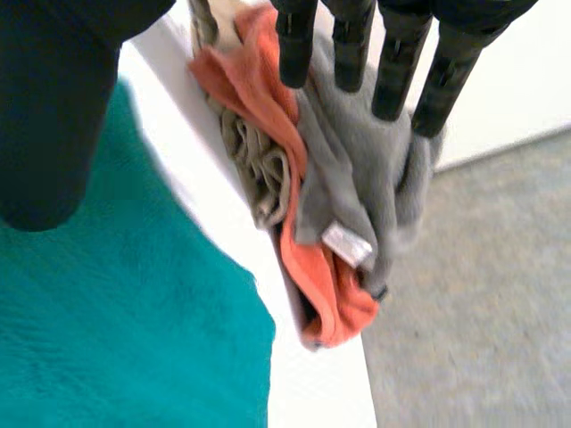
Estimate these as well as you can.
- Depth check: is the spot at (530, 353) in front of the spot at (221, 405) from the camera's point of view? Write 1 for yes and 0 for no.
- 0
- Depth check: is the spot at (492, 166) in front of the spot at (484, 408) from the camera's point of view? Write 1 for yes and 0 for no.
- 0
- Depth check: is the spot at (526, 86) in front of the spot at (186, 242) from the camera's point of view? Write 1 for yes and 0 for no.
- 0
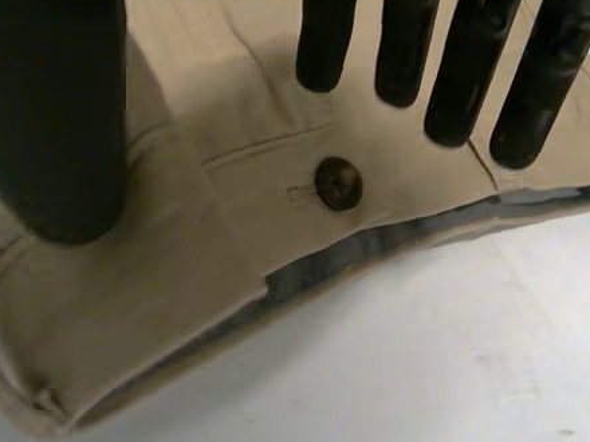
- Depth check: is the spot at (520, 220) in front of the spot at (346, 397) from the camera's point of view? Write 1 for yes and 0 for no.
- 0
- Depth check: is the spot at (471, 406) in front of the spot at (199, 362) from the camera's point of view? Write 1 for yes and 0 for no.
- 0
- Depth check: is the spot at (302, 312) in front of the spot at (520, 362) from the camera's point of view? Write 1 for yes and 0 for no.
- 1
